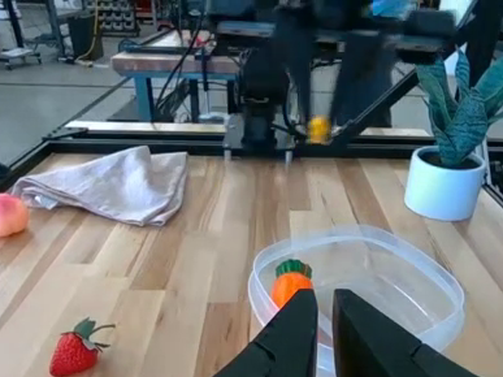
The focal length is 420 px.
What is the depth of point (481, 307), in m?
0.413
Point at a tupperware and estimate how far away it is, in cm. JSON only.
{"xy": [420, 281], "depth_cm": 43.9}
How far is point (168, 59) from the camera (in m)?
1.699
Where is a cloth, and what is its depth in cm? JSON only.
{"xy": [121, 182], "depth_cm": 58.0}
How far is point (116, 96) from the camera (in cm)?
405.1
